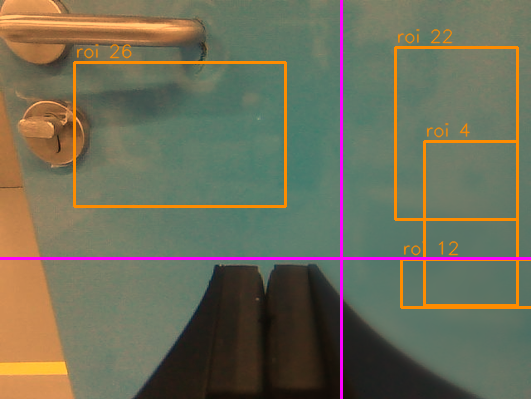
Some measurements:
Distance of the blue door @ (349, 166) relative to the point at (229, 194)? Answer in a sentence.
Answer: Going straight from the point at (229, 194) to the blue door @ (349, 166) covers 4.2 in.
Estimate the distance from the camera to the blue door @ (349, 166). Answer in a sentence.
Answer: The camera is separated from the blue door @ (349, 166) by 13.7 in.
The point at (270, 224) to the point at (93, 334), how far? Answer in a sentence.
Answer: The real-world distance between the point at (270, 224) and the point at (93, 334) is approximately 8.7 in.
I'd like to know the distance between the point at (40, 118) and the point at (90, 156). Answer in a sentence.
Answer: The vector from the point at (40, 118) to the point at (90, 156) has a length of 1.9 in.
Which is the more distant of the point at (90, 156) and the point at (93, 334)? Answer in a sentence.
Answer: Depth comparison of the point at (90, 156) and the point at (93, 334): the farther is the point at (93, 334).
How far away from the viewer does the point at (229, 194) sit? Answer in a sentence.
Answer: The distance between the lens and the point at (229, 194) is 14.3 in.
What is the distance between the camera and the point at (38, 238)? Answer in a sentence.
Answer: The depth of the point at (38, 238) is 15.4 in.
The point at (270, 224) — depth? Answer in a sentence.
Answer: The point at (270, 224) sits 14.6 in from the camera.
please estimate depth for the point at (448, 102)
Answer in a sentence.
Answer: From the look of it, the point at (448, 102) is 12.8 in from the camera.
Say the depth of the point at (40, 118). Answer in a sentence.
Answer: The range from the camera to the point at (40, 118) is 12.8 in.
